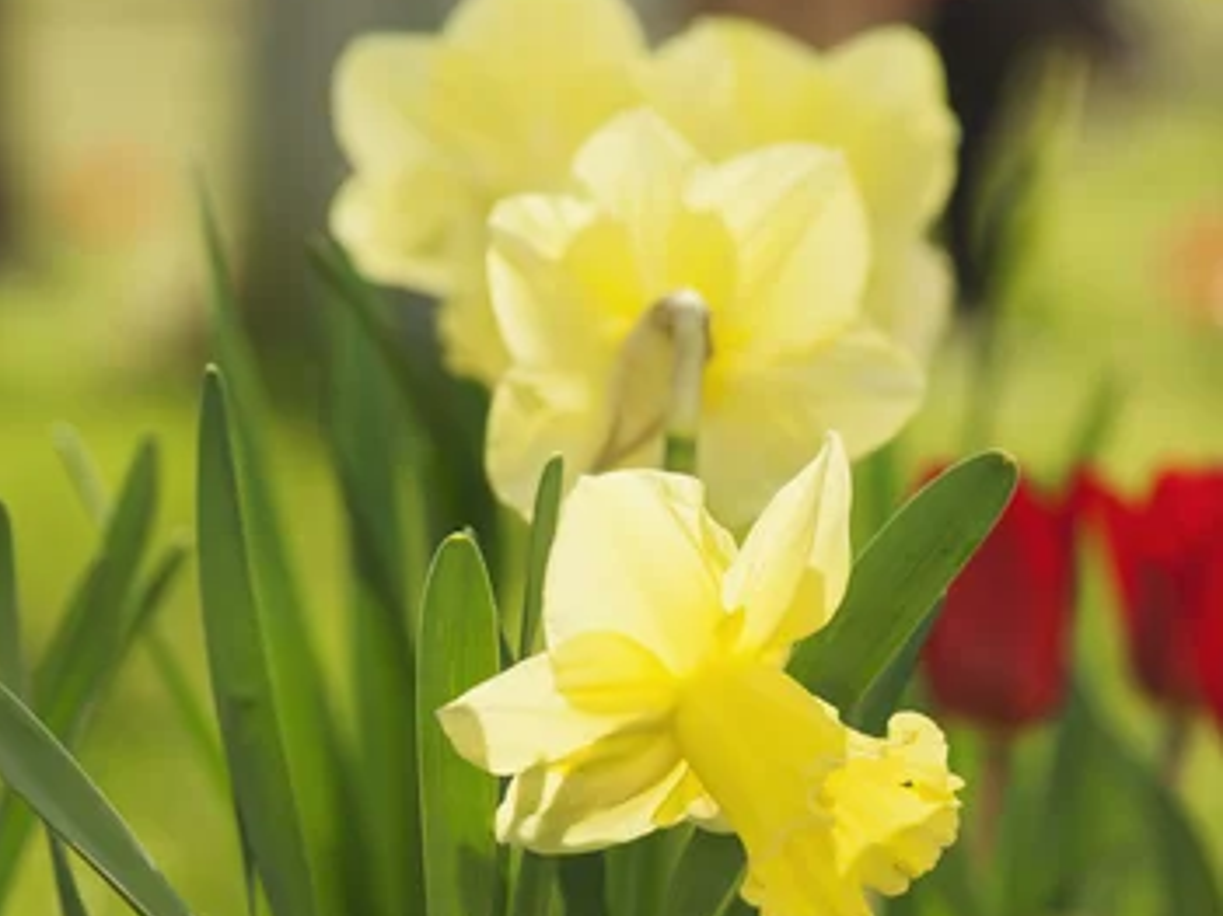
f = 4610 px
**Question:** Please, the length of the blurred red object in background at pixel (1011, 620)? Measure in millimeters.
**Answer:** 56

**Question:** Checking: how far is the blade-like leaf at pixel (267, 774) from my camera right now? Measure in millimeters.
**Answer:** 881

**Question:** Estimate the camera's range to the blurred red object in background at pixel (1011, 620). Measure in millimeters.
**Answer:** 1079

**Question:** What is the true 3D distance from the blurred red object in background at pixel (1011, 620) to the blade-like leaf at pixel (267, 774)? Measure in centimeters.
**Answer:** 26.0

